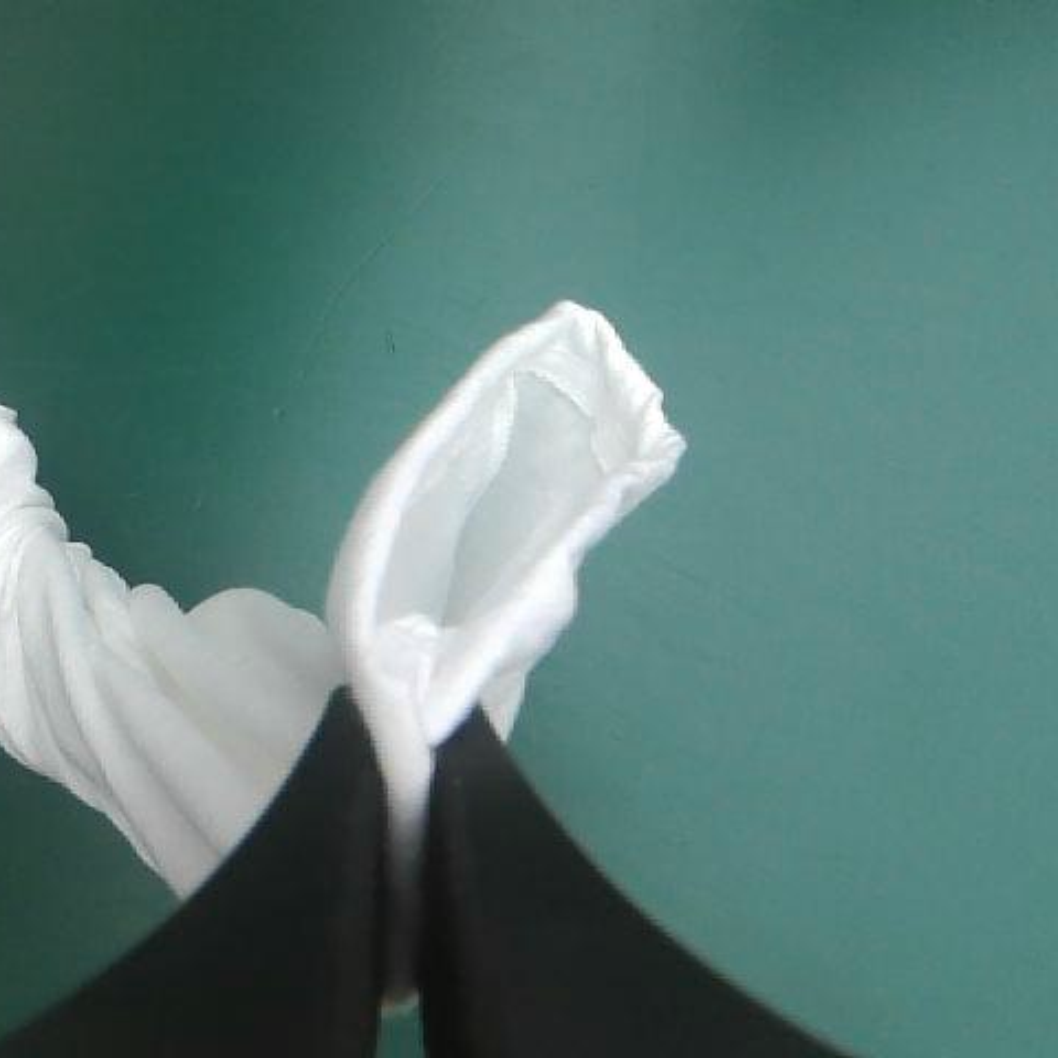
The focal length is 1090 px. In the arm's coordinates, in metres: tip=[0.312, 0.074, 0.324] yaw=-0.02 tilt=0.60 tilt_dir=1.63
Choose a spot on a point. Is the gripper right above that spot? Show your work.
Point: at (400, 737)
Going straight down, the gripper lands at: (428, 751)
Gap right in the image ≈ 0.001 m
Gap up in the image ≈ 0.003 m
Image right, in the arm's axes = (cos(yaw), sin(yaw)) = (cos(-0.02), sin(-0.02)) = (1.000, -0.020)
Image up, in the arm's axes = (-sin(yaw), cos(yaw)) = (0.020, 1.000)
Move = gap right · image right + gap up · image up = 0.001 · (1.000, -0.020) + 0.003 · (0.020, 1.000) = (0.001, 0.003) m
Target = tip + move = (0.312, 0.074) + (0.001, 0.003) = (0.313, 0.077) m
Distance to move = √(0.001² + 0.003²) = 0.003 m
Lined up (within 0.02 m)? 0.003 < 0.02, so yes
